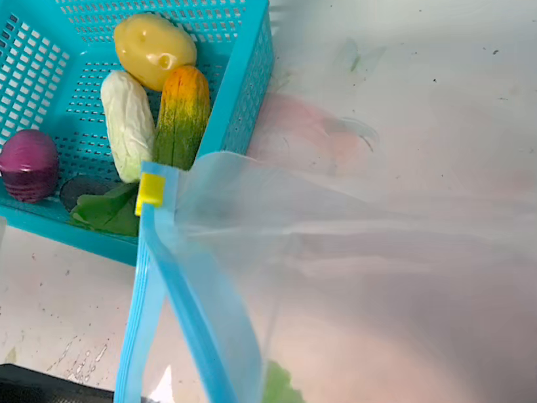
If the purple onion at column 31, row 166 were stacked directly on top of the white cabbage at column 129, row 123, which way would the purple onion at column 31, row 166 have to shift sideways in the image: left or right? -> right
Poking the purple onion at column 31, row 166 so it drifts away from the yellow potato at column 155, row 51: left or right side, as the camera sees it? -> right
